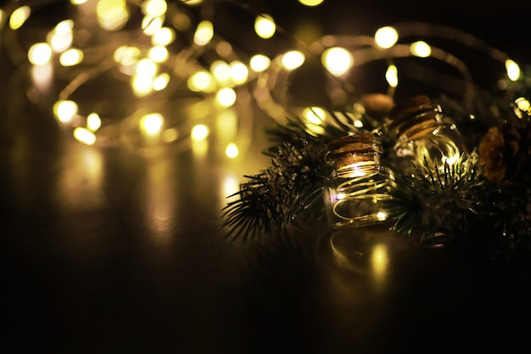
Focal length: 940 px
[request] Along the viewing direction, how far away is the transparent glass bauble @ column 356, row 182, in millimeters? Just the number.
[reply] 375
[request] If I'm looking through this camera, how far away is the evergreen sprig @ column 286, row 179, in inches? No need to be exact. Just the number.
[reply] 15
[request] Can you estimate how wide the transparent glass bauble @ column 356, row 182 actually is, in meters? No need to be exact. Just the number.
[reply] 0.03
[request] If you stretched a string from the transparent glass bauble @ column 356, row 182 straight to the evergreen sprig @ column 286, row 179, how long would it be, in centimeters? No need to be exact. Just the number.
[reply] 3
